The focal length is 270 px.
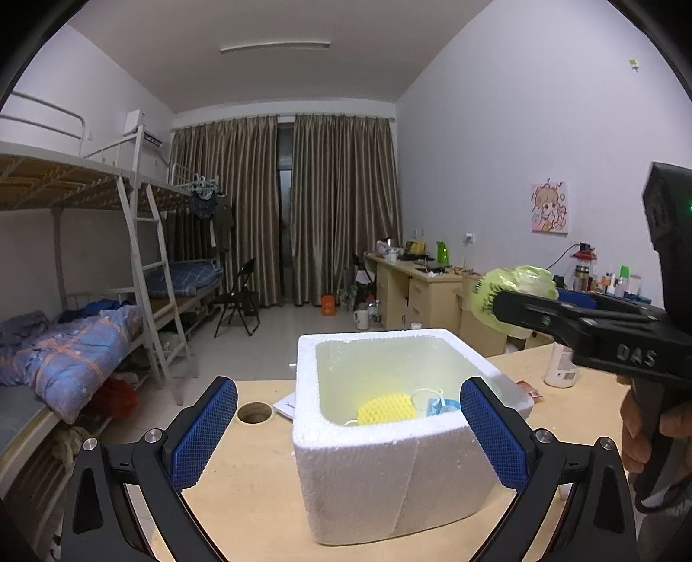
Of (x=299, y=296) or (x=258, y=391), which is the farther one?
(x=299, y=296)

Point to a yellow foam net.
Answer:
(385, 408)

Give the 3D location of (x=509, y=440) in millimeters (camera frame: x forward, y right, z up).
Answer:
(64, 51, -44)

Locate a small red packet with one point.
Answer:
(529, 389)

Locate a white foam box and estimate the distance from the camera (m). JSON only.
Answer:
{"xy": [389, 476], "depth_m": 0.144}

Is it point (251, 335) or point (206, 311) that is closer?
point (251, 335)

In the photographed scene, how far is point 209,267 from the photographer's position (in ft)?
9.823

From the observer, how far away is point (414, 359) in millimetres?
298

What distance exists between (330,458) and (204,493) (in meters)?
0.221

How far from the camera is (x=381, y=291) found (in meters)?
2.769

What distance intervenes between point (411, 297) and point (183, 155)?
11.754ft

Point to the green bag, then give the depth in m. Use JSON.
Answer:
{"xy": [515, 285], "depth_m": 0.130}

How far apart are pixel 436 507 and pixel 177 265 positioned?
3.562 m

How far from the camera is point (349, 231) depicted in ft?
11.433

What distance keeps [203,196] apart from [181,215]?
3.885 ft

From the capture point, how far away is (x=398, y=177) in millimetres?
3447

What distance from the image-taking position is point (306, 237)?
3402 mm

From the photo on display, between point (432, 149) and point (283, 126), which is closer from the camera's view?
point (432, 149)

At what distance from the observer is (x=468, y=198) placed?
1963 millimetres

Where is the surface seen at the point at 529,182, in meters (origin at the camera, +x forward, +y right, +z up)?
(1.251, 1.127, 0.738)

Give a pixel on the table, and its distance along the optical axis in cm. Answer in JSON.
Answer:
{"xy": [242, 497], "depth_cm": 22.3}

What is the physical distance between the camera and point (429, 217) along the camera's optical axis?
2705 millimetres
